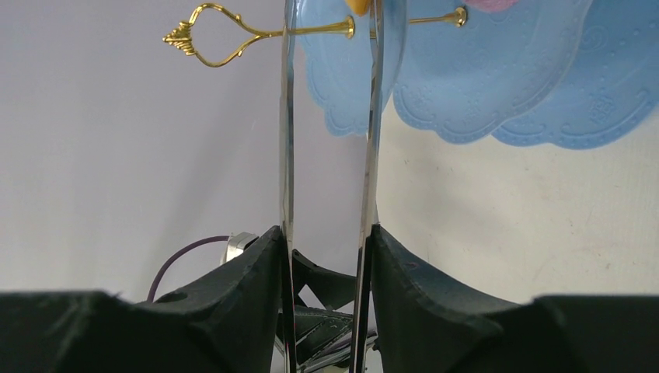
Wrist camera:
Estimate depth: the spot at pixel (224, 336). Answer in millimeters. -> It's about 60 mm away.
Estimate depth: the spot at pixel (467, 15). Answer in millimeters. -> It's about 264 mm away.
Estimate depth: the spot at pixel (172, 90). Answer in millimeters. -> It's about 636 mm away.
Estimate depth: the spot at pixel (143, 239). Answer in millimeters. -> It's about 700 mm away.
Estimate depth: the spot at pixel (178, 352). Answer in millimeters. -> It's about 49 mm away.
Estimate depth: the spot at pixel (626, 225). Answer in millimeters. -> It's about 295 mm away.
